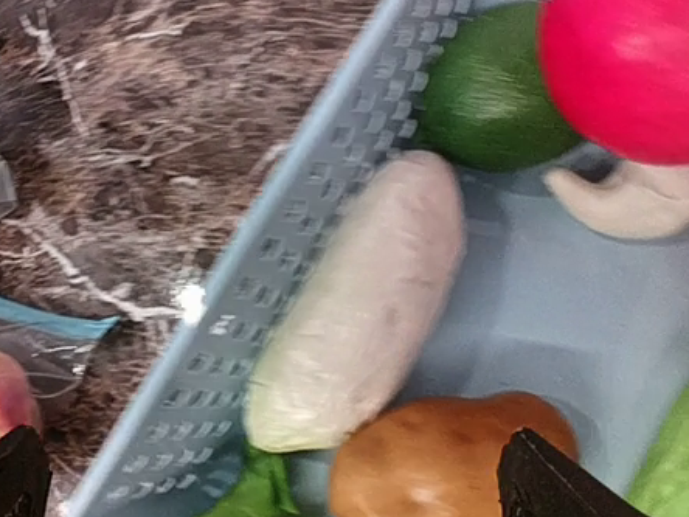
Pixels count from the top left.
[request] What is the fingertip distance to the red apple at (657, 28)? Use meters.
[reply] Around 0.136m to the red apple at (657, 28).
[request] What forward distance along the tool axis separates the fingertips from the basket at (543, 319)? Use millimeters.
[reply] About 92mm, forward only.
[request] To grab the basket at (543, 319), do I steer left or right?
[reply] Pretty sure it's right.
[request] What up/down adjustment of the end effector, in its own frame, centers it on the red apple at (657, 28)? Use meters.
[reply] Shift 0.080m up.
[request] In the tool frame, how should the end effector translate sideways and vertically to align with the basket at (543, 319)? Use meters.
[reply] The gripper should go 0.110m right and 0.041m down.
